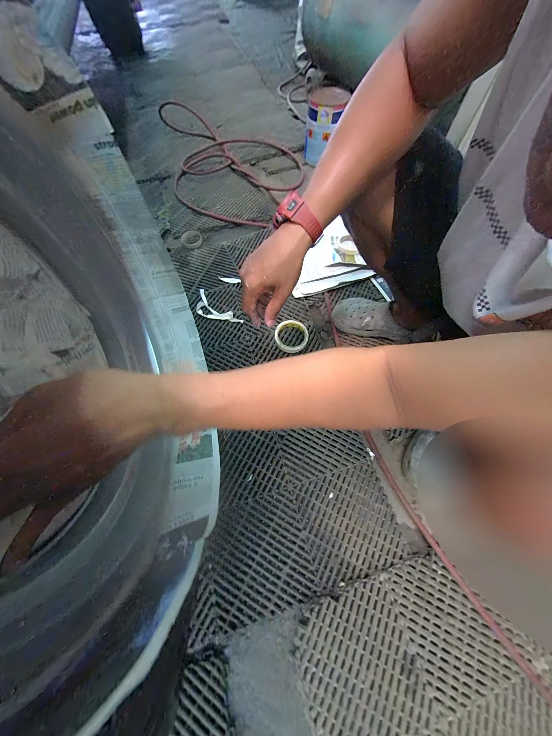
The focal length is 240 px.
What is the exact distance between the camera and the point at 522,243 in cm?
20.5

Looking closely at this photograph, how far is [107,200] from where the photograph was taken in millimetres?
333

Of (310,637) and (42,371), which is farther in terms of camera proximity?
(310,637)

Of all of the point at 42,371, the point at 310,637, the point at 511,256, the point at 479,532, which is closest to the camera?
the point at 511,256

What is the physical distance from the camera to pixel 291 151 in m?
1.119

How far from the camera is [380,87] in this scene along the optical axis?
276 millimetres

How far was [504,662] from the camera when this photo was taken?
403 mm

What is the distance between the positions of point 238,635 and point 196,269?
3.075 ft

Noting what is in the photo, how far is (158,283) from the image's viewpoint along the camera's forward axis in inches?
17.33

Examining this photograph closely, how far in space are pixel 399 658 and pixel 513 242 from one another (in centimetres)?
64.3

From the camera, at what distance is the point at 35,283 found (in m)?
0.285

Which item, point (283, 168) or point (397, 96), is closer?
point (397, 96)

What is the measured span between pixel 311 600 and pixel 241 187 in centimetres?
135.6

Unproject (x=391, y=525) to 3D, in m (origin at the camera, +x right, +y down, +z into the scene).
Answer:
(0.248, 0.336, 0.504)

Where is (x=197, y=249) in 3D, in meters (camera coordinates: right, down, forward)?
(-0.287, -0.433, 0.862)

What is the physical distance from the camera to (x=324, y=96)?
95.2 cm

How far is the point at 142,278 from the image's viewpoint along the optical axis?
430 millimetres

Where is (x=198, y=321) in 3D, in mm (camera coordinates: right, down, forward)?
(-233, -139, 707)

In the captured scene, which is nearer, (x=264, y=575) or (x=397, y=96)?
(x=397, y=96)

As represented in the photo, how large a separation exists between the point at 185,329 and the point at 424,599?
689mm

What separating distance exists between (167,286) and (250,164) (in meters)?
1.038

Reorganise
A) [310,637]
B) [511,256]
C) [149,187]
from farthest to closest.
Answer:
[149,187]
[310,637]
[511,256]

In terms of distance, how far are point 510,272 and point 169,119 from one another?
1.683 m
